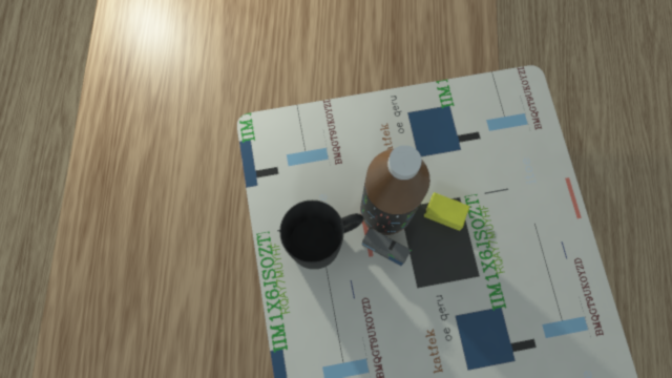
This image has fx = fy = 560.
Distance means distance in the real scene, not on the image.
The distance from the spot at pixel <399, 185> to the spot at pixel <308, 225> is 20 cm.
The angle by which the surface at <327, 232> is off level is 1 deg.
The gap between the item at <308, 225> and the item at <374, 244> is 1 cm.
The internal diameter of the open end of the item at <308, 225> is 7 cm.
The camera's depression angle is 75 deg.
